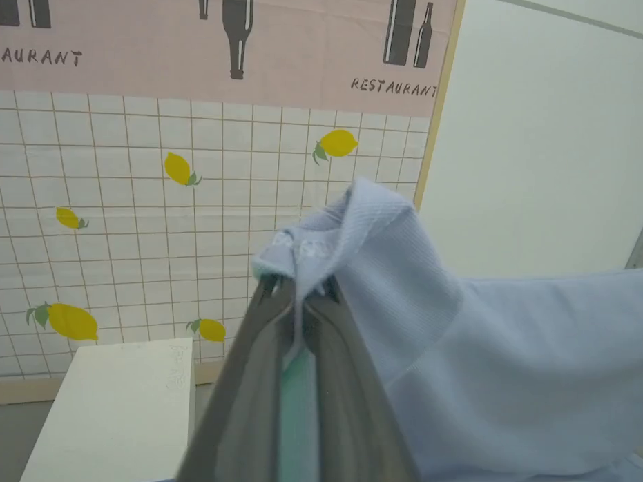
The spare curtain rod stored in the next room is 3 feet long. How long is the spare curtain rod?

3 feet

how far is it the white block located at (118, 413) to the plain white panel located at (539, 131)

around 47.2 inches

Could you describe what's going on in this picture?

A gripper is holding up a piece of light blue fabric by one part, and the rest drapes off to the right. Behind it is a panel with a grid pattern and yellow lemons, topped by a pink band with dark bottle drawings and lettering. A white boxy object stands at the lower left, and a plain pale surface is on the right.

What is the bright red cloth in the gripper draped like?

The cloth is light blue, not red.

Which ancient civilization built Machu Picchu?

Machu Picchu was built by the Inca.

